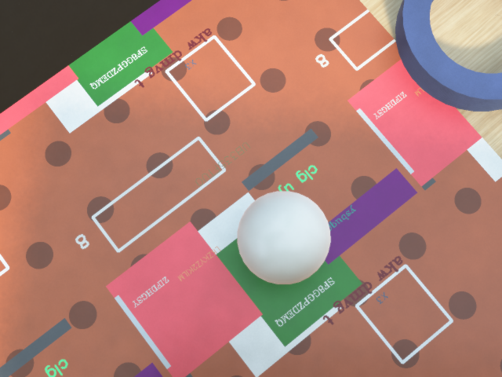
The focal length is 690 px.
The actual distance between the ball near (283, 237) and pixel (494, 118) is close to 7.2 in.
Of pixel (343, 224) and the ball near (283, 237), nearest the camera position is the ball near (283, 237).
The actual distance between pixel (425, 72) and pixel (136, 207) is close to 8.2 in.
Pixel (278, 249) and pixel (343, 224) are 2.9 in apart.
